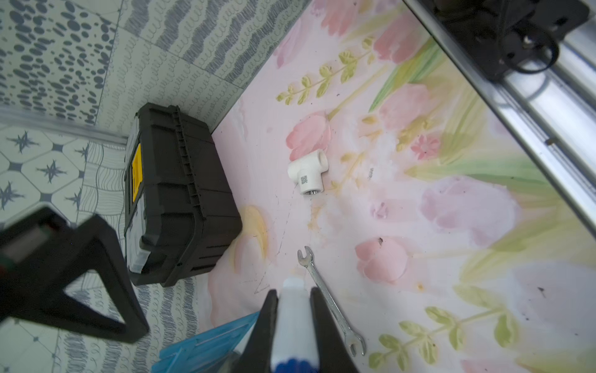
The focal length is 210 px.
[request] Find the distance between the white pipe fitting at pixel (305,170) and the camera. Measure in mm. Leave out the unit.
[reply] 322
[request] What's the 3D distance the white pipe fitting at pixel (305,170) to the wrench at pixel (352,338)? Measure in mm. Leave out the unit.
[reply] 223
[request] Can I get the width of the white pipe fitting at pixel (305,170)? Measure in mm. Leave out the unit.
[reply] 58
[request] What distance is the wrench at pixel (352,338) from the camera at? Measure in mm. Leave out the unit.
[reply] 273
